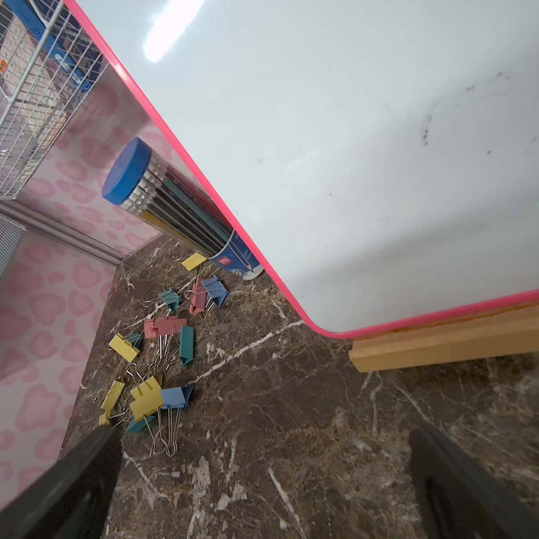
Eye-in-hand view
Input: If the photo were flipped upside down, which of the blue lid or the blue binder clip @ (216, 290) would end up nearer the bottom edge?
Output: the blue lid
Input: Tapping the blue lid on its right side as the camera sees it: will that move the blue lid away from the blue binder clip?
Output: yes
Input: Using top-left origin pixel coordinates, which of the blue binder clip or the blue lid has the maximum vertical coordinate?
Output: the blue binder clip
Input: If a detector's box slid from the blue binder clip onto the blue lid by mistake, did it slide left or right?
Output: left
